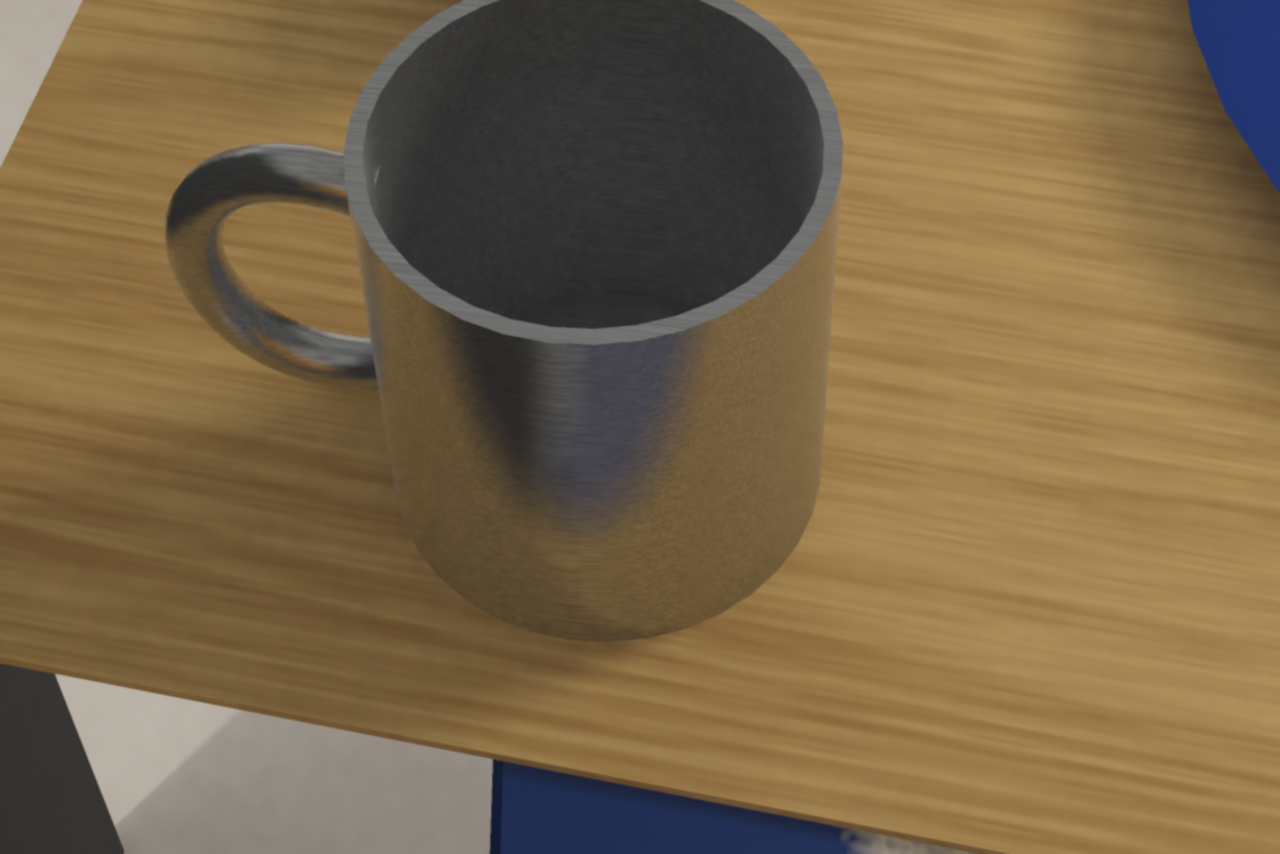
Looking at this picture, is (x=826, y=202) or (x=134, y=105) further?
(x=134, y=105)

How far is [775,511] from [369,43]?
15.7cm

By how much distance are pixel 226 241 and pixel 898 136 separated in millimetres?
137

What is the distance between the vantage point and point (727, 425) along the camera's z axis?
41.6cm

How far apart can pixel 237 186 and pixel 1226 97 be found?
201mm

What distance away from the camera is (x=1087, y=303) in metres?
0.501

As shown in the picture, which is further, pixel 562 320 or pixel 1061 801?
pixel 562 320

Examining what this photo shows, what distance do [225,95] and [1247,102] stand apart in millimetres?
207

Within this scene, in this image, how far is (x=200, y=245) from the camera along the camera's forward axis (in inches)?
17.41

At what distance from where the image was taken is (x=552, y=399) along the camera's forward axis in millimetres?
401

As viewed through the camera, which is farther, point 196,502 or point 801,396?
point 196,502

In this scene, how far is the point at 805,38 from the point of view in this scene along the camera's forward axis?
54.4 cm

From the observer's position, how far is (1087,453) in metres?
0.481

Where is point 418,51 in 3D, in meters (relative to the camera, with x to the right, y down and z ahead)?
(-0.036, -0.062, 0.426)

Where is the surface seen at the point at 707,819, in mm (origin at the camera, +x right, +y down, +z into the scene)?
(11, 67, 440)

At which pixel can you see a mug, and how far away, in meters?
(571, 228), 0.484 meters

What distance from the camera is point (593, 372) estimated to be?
394 millimetres

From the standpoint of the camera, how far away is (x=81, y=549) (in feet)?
1.548
